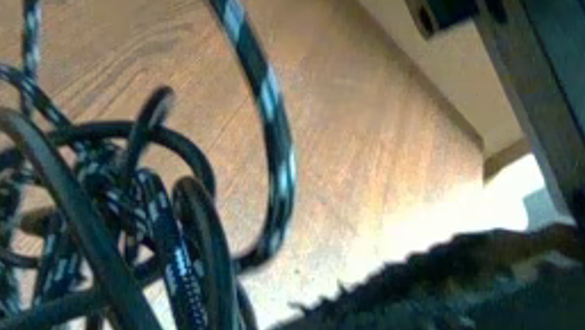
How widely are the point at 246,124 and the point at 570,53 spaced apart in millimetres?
483

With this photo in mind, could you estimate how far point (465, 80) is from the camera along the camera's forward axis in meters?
0.975

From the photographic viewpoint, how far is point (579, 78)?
12.5cm

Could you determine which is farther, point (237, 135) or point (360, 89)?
point (360, 89)

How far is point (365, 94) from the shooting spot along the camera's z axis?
0.810 metres

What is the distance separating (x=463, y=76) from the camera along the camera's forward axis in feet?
3.191

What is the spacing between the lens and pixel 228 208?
0.523 metres

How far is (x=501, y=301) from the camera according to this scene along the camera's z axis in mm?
132

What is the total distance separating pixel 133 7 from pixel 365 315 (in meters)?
0.474

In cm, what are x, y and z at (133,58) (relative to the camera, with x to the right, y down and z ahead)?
(-11.8, -7.8, 53.8)

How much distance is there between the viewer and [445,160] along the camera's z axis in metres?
0.868

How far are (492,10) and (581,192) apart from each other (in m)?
0.037

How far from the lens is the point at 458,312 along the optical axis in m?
0.135

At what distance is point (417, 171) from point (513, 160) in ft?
0.836

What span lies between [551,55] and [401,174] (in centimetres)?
64.0

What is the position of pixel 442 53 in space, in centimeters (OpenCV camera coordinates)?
(19.1, -14.3, 96.7)

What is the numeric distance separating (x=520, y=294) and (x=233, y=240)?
0.386m

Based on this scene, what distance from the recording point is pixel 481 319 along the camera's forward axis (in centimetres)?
13.4

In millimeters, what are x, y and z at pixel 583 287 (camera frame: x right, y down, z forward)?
(49, 21, 128)
